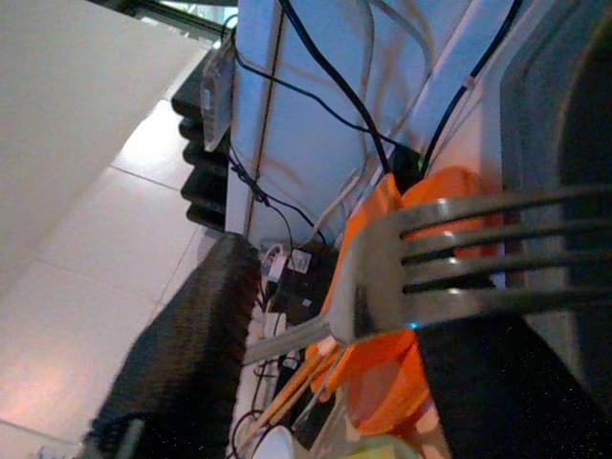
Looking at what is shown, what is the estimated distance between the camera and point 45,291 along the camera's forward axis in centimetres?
82.2

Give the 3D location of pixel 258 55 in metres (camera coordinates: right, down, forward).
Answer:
(-0.049, -0.177, 0.399)

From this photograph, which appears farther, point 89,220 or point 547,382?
point 89,220

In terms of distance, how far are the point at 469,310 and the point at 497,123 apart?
258 mm

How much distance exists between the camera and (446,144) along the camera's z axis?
0.379m

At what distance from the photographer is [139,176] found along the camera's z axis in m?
0.970

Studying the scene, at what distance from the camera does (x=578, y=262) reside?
0.081 metres

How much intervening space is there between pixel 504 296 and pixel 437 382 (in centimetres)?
2.1

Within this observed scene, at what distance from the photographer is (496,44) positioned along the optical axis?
0.325 meters

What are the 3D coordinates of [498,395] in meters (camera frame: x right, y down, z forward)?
(0.033, 0.030, 0.065)

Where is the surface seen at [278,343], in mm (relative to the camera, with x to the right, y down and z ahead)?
(-9, 39, 122)

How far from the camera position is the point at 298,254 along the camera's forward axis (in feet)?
2.173

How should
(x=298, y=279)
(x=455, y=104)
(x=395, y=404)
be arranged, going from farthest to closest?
1. (x=298, y=279)
2. (x=455, y=104)
3. (x=395, y=404)

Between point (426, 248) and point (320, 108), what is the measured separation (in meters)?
0.385

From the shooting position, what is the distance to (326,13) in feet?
1.171

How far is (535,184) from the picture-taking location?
217mm

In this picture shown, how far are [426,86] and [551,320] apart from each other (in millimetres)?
293

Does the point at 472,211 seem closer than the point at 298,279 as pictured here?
Yes

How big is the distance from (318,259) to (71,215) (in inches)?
25.15

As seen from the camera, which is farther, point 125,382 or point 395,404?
point 395,404

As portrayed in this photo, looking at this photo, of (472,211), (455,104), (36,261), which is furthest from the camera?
(36,261)

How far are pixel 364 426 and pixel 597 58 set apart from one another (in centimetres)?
29.3

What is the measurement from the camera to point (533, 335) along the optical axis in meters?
0.070
